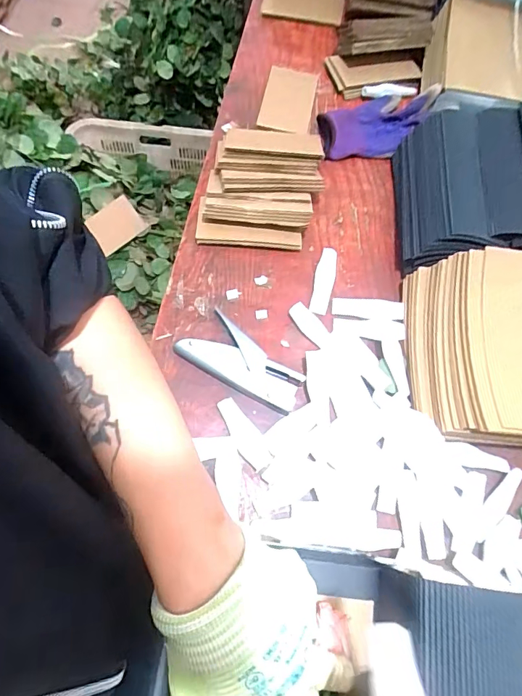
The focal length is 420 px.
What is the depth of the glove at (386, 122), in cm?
63.9
